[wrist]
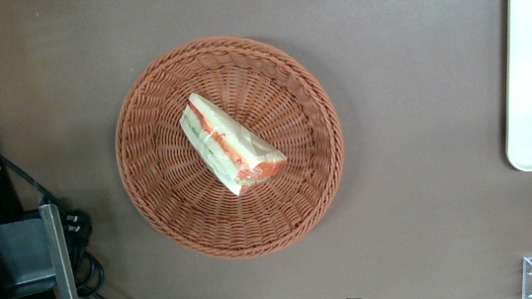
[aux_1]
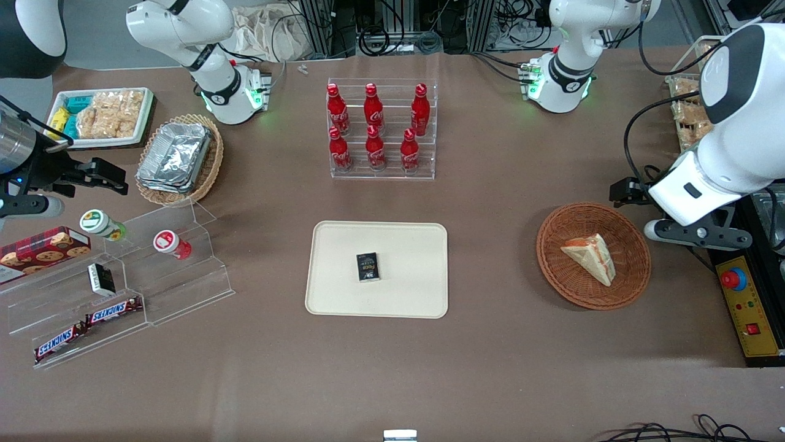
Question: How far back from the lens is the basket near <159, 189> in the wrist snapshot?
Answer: 53.5cm

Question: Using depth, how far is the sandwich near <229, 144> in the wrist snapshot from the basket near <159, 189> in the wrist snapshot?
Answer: 16.1cm

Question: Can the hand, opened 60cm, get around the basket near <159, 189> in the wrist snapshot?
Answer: yep

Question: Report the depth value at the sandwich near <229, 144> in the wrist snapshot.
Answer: 43.8cm

